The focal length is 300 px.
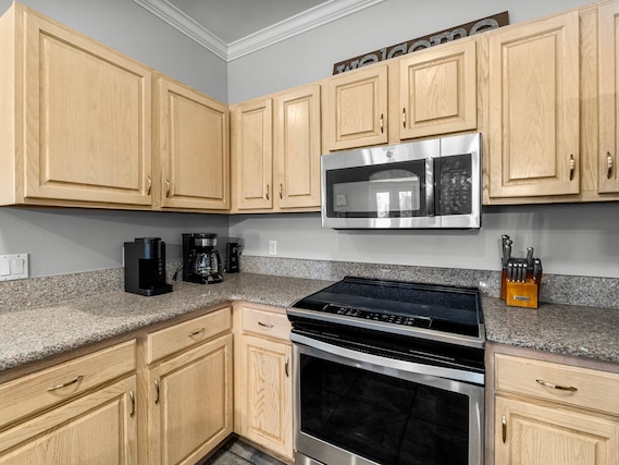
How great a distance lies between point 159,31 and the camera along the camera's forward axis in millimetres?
2048

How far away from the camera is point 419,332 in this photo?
1.16 meters

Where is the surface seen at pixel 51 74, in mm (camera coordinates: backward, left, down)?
(-1204, 1080, -659)

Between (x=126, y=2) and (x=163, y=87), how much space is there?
0.73 m

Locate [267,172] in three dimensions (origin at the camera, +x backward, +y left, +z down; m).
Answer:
(-2.00, 0.29, -0.40)

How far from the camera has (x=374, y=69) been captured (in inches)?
64.2

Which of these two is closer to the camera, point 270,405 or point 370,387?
point 370,387

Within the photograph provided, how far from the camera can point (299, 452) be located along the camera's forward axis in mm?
1461

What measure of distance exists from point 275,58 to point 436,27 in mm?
1176

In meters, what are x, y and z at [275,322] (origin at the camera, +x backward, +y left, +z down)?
(-1.58, 0.18, 0.48)

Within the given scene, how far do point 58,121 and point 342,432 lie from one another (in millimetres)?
1840

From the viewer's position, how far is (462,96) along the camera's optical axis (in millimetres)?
1452

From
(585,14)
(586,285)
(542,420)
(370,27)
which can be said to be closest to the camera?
(542,420)

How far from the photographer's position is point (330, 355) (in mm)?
1345

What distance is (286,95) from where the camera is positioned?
191 cm

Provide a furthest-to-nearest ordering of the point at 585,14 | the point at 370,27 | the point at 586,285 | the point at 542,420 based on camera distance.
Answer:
the point at 370,27
the point at 586,285
the point at 585,14
the point at 542,420

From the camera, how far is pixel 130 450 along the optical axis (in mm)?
1203

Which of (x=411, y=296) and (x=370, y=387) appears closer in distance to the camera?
(x=370, y=387)

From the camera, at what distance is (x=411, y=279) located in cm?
189

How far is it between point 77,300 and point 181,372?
0.68 meters

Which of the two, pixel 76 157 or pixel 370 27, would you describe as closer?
pixel 76 157

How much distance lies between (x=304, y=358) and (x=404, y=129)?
1247mm

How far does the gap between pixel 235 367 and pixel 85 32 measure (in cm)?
208
